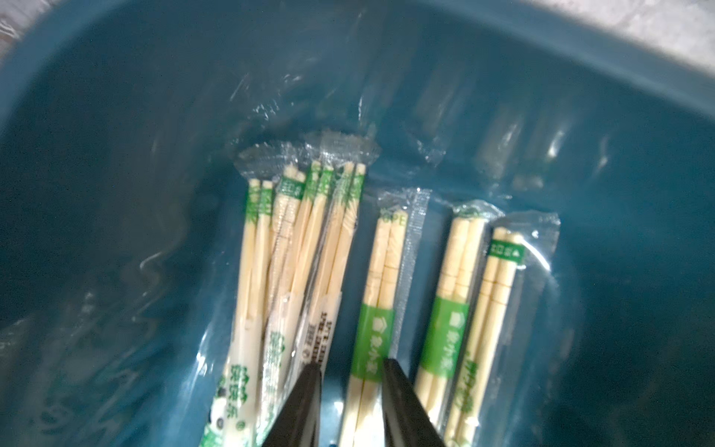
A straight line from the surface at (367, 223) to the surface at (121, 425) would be 10.4cm long.
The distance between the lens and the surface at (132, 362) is 7.9cm.
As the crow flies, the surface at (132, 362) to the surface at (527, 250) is 14.0cm.
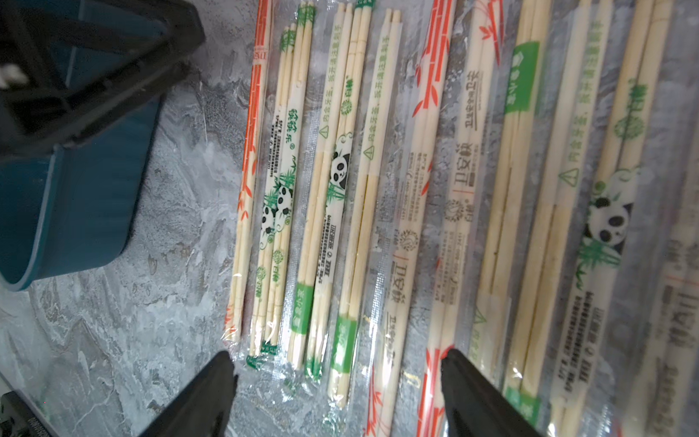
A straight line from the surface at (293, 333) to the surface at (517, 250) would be 12.6cm long.
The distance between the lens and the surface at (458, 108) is 13.7cm.
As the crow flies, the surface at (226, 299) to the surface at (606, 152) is 22.1cm.
